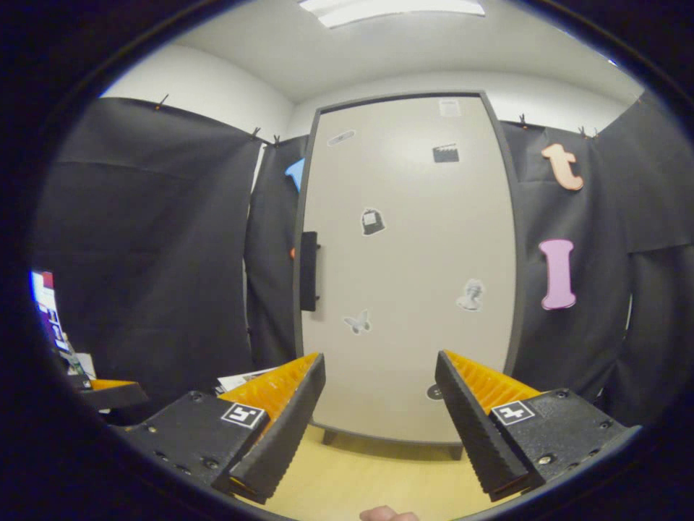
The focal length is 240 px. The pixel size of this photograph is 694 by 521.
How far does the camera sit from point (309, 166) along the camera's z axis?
0.439 m

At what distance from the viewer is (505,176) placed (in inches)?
11.08

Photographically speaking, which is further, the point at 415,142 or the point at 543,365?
the point at 543,365

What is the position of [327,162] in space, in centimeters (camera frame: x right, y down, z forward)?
(-4.3, -22.0, 42.1)

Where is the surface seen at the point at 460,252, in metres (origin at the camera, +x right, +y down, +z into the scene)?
(0.165, -0.013, 0.306)

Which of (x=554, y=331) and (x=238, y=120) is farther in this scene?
(x=238, y=120)

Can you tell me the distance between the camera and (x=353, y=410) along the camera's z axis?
0.351m

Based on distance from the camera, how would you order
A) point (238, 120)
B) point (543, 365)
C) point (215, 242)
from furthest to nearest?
point (238, 120)
point (215, 242)
point (543, 365)

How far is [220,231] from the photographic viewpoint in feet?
3.276

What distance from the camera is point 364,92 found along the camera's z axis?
4.518ft

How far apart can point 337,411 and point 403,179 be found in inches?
19.83

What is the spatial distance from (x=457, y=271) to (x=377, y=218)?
15.6 cm

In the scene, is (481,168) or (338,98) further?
(338,98)

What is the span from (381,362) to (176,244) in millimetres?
1099

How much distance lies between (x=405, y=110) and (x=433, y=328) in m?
0.465

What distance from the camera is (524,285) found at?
0.260 m

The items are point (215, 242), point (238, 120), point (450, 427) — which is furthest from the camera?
point (238, 120)

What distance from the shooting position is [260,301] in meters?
0.960

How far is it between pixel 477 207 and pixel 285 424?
361 mm

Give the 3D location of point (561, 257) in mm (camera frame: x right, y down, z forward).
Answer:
(841, -19, 620)

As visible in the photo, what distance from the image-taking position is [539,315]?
646 mm

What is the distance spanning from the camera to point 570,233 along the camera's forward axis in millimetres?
604

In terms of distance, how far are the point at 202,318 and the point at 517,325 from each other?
1.089 meters
